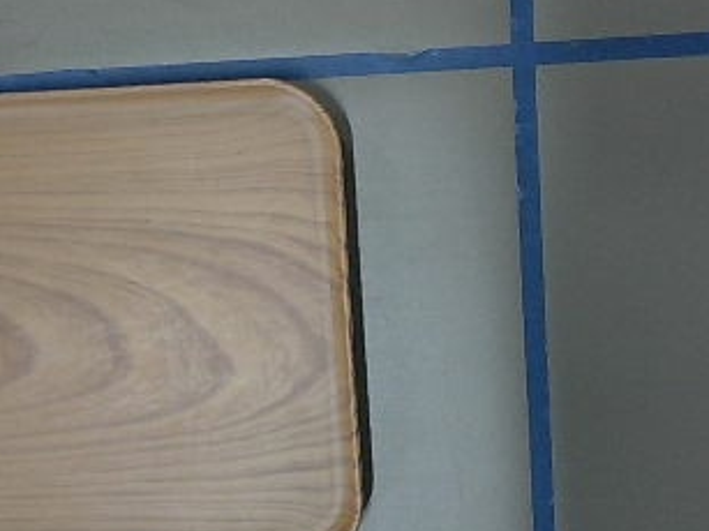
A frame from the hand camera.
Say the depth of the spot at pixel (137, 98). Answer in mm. approx. 483 millimeters
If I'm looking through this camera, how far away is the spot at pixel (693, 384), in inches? approx. 18.9 inches
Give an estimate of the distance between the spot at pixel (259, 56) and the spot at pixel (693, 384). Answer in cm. approx. 24.4 centimeters
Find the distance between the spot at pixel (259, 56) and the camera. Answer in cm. approx. 47.5 centimeters
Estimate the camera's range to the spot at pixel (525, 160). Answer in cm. approx. 47.1 centimeters
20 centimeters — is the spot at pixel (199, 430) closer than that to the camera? no
